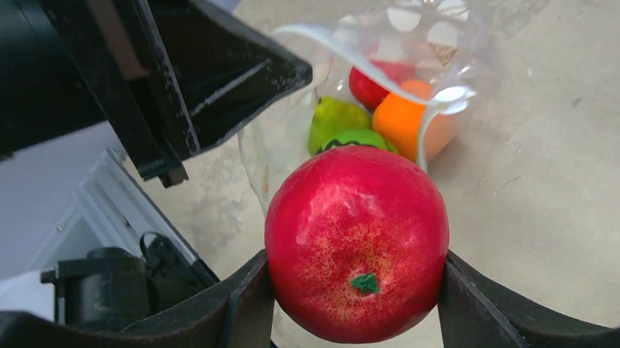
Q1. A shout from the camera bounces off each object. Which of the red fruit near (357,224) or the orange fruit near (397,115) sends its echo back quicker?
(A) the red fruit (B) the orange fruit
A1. (A) the red fruit

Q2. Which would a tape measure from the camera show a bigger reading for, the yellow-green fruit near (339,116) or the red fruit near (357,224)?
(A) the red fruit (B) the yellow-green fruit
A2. (B) the yellow-green fruit

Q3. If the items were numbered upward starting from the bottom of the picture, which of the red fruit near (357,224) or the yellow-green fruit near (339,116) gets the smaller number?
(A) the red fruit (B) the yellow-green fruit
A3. (A) the red fruit

